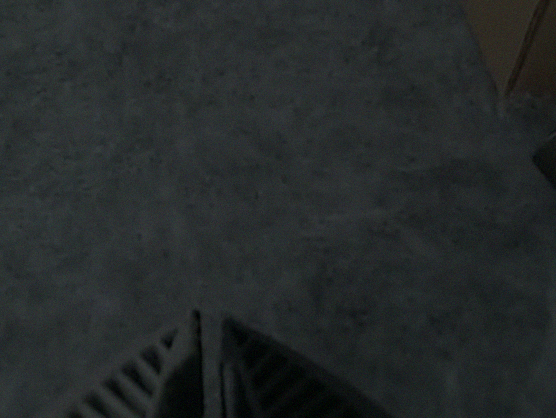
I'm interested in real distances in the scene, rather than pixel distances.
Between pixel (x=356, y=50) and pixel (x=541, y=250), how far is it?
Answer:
They're about 6.9 cm apart.
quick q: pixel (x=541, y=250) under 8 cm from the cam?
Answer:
No
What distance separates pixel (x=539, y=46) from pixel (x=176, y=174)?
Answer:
9.1 cm or so.
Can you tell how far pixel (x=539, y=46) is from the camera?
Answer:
It's about 18.6 cm away.
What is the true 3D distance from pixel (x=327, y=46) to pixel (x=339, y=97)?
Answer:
1.6 cm or so.
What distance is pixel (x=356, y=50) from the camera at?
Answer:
It's about 20.5 cm away.
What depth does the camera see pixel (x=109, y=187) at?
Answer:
Around 19.2 cm.
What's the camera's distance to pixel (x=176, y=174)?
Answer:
Looks like 19.2 cm.
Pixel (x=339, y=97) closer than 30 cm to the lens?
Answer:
Yes
